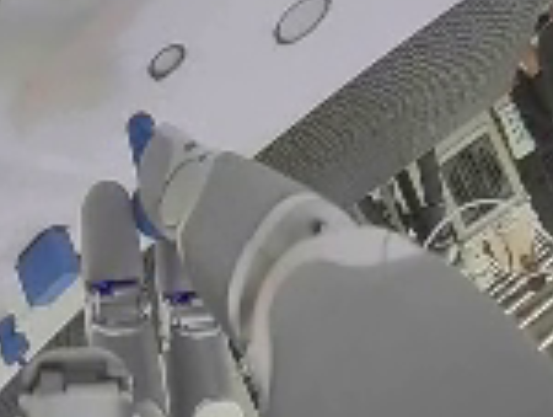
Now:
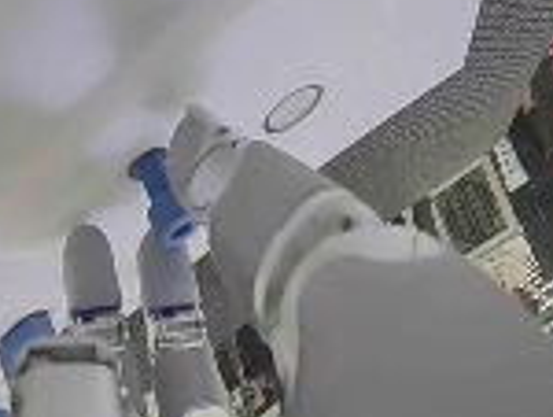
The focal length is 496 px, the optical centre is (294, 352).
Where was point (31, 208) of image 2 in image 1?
[58, 95]
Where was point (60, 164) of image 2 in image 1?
[88, 48]
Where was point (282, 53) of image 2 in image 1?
out of view
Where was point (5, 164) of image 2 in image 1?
[38, 41]
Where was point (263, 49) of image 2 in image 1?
out of view
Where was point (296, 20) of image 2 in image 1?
out of view
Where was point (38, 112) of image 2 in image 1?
out of view
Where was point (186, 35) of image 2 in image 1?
out of view
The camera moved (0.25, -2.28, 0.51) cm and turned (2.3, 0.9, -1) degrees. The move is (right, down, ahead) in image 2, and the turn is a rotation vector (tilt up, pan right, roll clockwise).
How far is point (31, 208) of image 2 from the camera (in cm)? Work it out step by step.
In image 1: (58, 95)
Lens distortion: too large to triangulate
Estimated depth: about 11.7 cm
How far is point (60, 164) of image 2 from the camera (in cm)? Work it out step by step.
In image 1: (88, 48)
Lens distortion: too large to triangulate
Estimated depth: about 11.0 cm
